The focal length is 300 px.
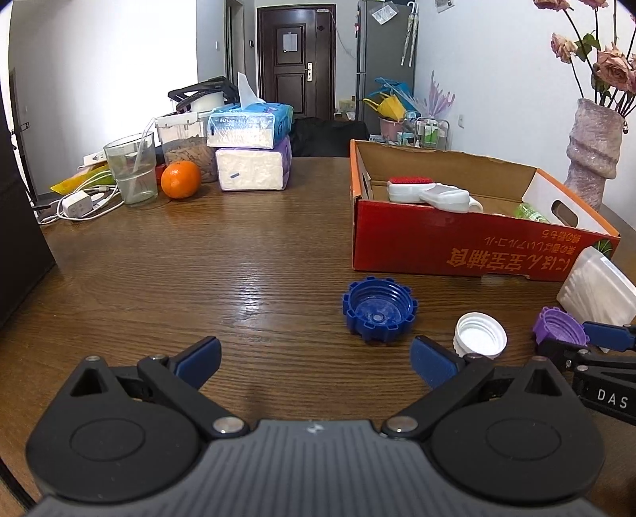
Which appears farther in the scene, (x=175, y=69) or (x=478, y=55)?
(x=175, y=69)

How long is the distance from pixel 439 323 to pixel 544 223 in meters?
0.142

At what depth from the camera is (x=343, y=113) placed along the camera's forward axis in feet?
13.192

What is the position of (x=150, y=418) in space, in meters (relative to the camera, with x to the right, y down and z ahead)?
(-0.039, 0.036, 0.055)

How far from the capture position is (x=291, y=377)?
183 mm

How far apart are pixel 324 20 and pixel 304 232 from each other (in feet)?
15.481

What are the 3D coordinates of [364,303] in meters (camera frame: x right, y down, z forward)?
(0.038, 0.030, 0.231)

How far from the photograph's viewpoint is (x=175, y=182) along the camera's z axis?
39.2cm

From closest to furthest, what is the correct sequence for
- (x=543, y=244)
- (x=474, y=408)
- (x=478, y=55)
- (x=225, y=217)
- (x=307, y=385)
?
1. (x=474, y=408)
2. (x=307, y=385)
3. (x=543, y=244)
4. (x=225, y=217)
5. (x=478, y=55)

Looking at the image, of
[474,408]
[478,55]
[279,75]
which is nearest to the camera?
[474,408]

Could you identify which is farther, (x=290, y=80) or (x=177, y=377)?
(x=290, y=80)

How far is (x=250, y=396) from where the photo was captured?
0.171 m

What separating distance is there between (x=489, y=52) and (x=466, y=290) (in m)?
1.659

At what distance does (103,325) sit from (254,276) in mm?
151

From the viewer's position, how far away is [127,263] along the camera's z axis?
0.284 m

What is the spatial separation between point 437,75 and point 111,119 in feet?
10.027

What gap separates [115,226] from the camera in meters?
0.359

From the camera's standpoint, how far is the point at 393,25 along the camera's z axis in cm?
211.6

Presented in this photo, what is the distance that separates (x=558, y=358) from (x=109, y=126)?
3445mm

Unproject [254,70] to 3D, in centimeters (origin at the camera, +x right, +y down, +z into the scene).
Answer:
(-95.3, -298.5, 379.7)

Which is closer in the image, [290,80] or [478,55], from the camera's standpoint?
[478,55]

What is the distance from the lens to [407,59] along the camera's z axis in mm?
2323

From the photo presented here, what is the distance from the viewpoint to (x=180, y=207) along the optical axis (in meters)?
0.393
